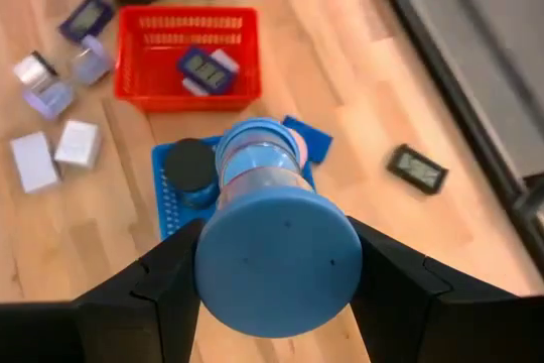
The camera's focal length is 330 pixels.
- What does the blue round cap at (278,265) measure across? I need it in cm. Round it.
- roughly 4 centimetres
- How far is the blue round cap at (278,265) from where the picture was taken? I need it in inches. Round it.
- Looks like 3 inches.
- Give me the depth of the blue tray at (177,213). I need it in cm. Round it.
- About 31 centimetres.
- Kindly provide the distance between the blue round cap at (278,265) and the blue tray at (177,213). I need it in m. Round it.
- Around 0.24 metres.
